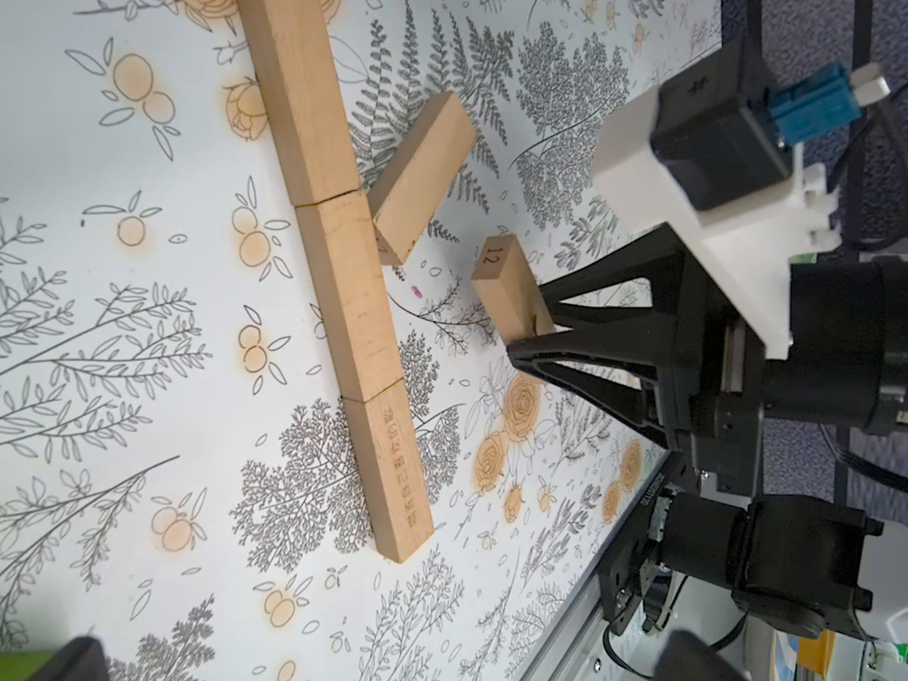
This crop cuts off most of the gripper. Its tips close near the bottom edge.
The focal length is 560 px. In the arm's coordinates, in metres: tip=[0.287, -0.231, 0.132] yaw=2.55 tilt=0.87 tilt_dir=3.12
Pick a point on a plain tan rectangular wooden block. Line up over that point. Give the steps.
Plain tan rectangular wooden block: pixel (412, 185)
Spot straight below the gripper: (116, 504)
Error right in the image ~ 0.113 m
Error up in the image ~ 0.105 m
Image right, in the arm's axes = (cos(yaw), sin(yaw)) = (cos(2.55), sin(2.55)) = (-0.830, 0.558)
Image up, in the arm's axes = (-sin(yaw), cos(yaw)) = (-0.558, -0.830)
Move = error right * image right + error up * image up = 0.113 * (-0.830, 0.558) + 0.105 * (-0.558, -0.830) = (-0.152, -0.024) m
New position = tip + move = (0.287, -0.231) + (-0.152, -0.024) = (0.135, -0.255) m
Distance to move = sqrt((-0.152)**2 + (-0.024)**2) = 0.154 m
Lined up to begin with (within 0.02 m)? 0.154 >= 0.02, so no
